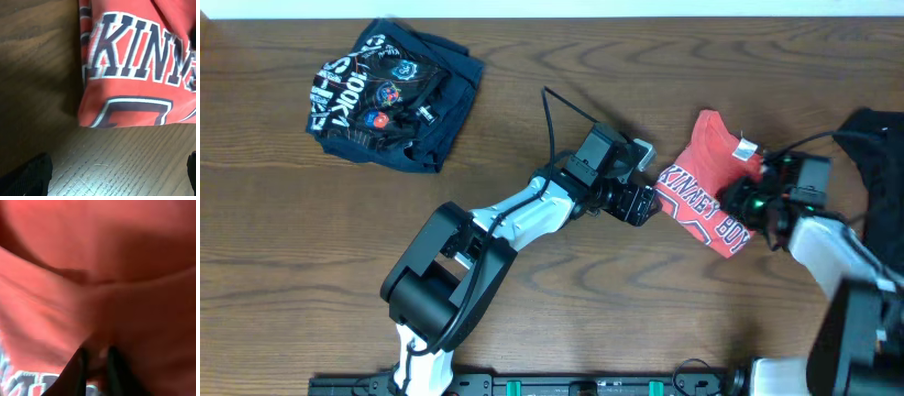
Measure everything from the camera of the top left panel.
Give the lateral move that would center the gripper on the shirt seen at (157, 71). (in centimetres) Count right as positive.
2.8

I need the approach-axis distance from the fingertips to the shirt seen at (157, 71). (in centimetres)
6.0

